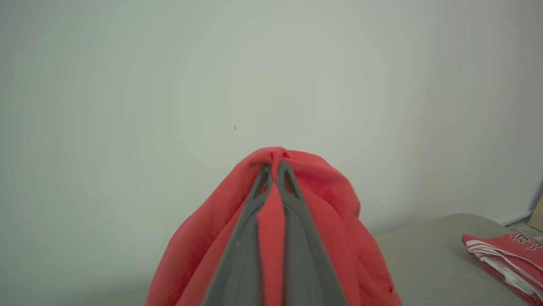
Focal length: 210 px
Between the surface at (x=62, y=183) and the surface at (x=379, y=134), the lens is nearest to the surface at (x=62, y=183).
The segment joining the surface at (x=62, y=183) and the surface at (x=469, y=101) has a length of 104.6 centimetres.
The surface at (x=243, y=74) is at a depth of 39.7 centimetres.
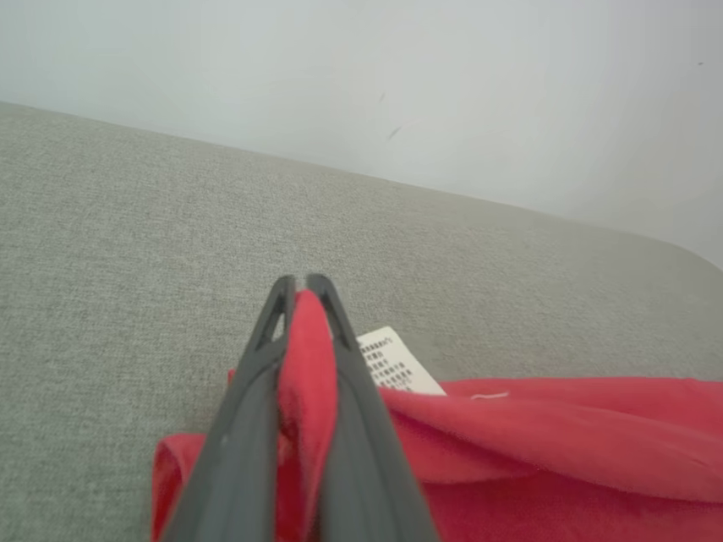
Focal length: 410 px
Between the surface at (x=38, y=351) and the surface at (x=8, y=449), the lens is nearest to the surface at (x=8, y=449).
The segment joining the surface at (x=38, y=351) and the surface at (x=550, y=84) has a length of 60.4 centimetres.
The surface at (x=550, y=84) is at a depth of 55.0 centimetres.
